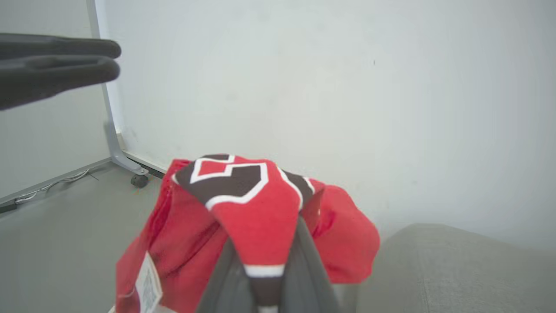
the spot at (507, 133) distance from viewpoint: 0.40 meters
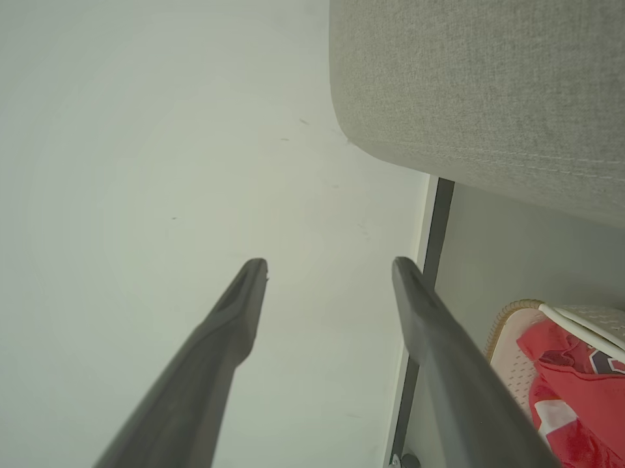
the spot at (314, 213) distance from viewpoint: 0.66 meters
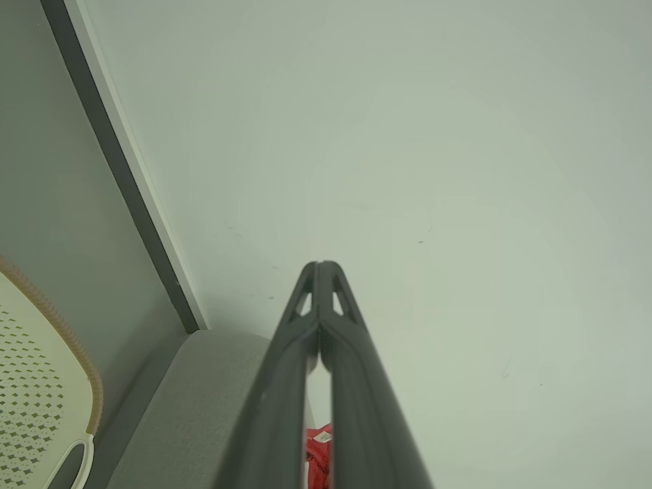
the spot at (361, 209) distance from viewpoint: 0.43 meters
